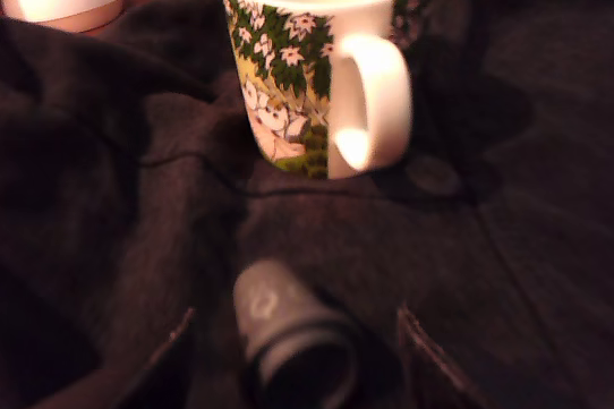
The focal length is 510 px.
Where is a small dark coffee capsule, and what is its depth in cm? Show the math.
Position in the image: (300, 356)
Opposite edges: (245, 352), (352, 326)
Apparent span = √((352 − 245)² + (352 − 326)²) = 110 px
Actual span ≈ 2.8 cm
Depth = focal length × actual span / apparent span = 510 × 2.8 / 110 = 13.0 cm
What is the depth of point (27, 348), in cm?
14.8
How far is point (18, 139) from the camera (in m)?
0.185
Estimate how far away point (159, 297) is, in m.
0.173
